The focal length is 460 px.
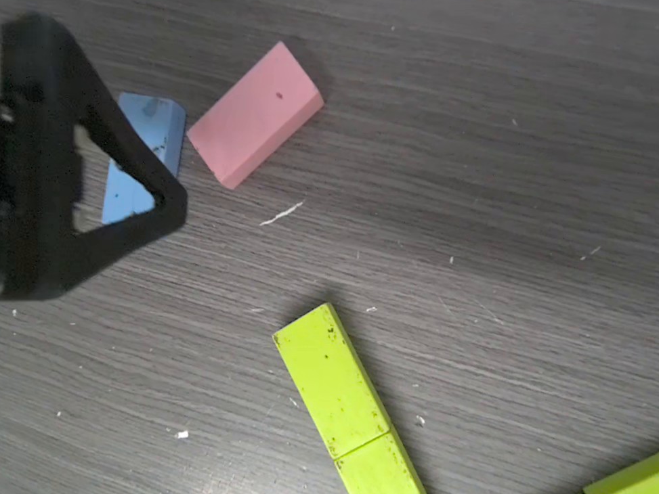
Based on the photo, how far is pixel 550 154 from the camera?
8.04 inches

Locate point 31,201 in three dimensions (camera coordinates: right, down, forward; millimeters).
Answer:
(-76, -10, 120)

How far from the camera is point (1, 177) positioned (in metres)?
0.120

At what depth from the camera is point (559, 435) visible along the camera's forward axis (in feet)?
0.626

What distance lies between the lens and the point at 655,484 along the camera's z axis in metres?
0.168

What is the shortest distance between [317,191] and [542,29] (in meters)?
0.121

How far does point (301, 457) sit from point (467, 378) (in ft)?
0.288

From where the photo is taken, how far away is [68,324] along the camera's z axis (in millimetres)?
250

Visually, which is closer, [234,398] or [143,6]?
[234,398]

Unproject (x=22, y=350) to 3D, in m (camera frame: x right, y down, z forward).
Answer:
(-0.172, 0.055, 0.255)

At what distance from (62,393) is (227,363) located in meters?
0.099

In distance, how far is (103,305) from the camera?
0.246 metres

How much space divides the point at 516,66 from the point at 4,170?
19.8cm

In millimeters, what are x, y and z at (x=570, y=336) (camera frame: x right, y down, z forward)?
(106, 37, 194)

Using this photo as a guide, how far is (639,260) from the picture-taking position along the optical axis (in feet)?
0.629

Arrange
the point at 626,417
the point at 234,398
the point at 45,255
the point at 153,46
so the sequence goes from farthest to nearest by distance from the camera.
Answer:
the point at 153,46 > the point at 234,398 > the point at 626,417 > the point at 45,255

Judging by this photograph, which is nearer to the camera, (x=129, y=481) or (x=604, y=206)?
(x=604, y=206)

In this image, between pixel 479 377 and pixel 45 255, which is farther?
pixel 479 377

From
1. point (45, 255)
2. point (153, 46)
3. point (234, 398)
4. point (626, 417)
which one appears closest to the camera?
point (45, 255)

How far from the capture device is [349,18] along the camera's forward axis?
23.1 cm

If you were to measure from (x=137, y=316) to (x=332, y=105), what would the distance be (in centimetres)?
14.2

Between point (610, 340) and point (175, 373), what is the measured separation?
208 mm

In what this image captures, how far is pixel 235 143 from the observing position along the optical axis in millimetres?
221
